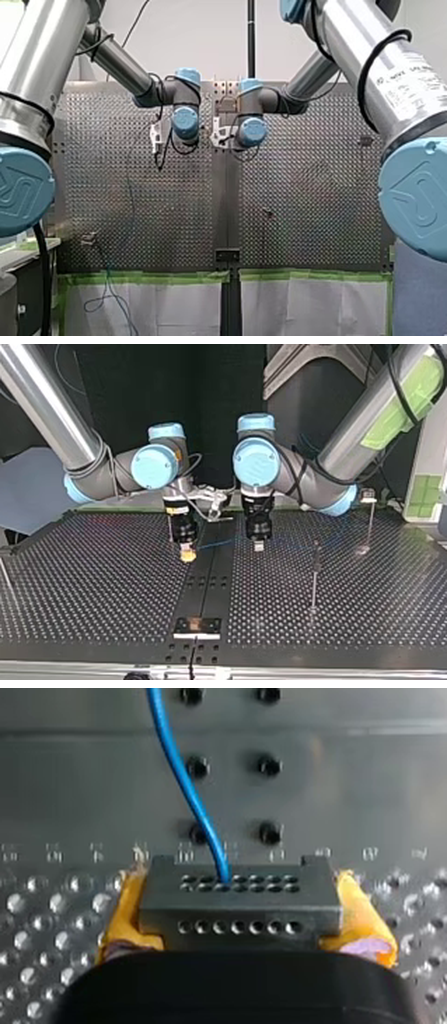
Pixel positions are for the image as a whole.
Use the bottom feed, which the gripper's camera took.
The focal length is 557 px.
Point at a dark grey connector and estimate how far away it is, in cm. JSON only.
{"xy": [240, 894], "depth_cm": 11.6}
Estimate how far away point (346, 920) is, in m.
0.117
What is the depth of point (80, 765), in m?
0.236
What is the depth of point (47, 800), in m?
0.242
